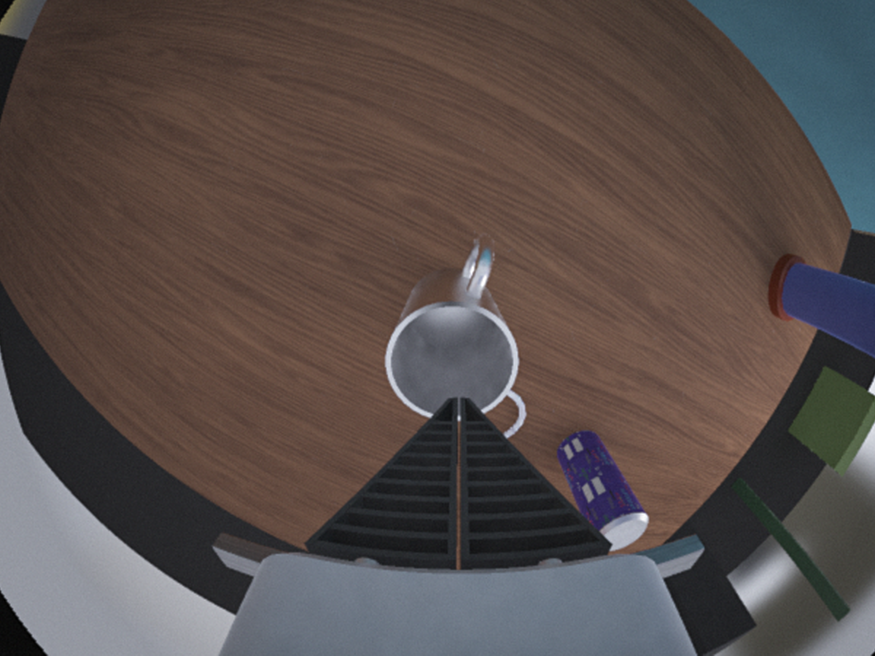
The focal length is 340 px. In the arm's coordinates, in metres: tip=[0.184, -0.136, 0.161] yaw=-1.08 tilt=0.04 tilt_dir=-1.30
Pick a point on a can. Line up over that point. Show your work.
Can: at (601, 489)
Going straight down, the gripper lands at: (452, 301)
Offset right in the picture ≈ 0.131 m
Offset up in the picture ≈ -0.148 m
Picture right, in the arm's axes = (cos(yaw), sin(yaw)) = (cos(-1.08), sin(-1.08)) = (0.471, -0.882)
Picture up, in the arm's axes = (-sin(yaw), cos(yaw)) = (0.882, 0.471)
Move = offset right × picture right + offset up × picture up = 0.131 × (0.471, -0.882) + (-0.148) × (0.882, 0.471) = (-0.069, -0.185) m
Target = tip + move = (0.184, -0.136) + (-0.069, -0.185) = (0.115, -0.321) m
Length of the move = √((-0.069)² + (-0.185)²) = 0.197 m
Lined up before the move (within 0.02 m)? 0.197 ≥ 0.02, so no
